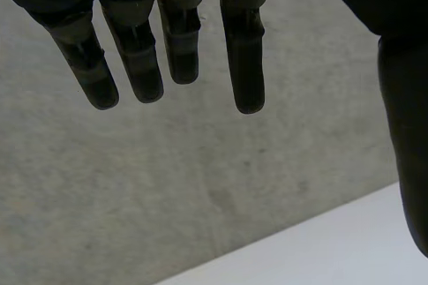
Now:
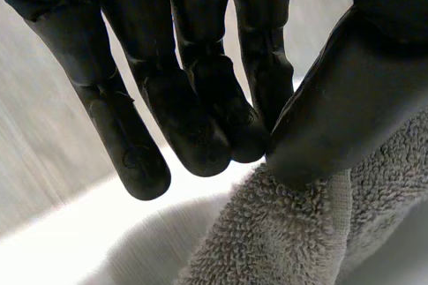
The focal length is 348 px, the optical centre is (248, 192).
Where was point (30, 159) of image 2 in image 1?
[206, 203]
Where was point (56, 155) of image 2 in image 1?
[227, 203]
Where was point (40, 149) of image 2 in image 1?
[215, 195]
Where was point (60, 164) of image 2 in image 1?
[228, 212]
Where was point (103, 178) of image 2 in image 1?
[261, 233]
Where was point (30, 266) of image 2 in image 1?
out of view
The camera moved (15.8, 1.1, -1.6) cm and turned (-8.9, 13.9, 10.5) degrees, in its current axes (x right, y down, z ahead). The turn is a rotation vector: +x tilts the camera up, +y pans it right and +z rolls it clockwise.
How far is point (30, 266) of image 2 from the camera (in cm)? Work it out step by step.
In image 1: out of view, so can't triangulate
Depth ≈ 50.0 cm
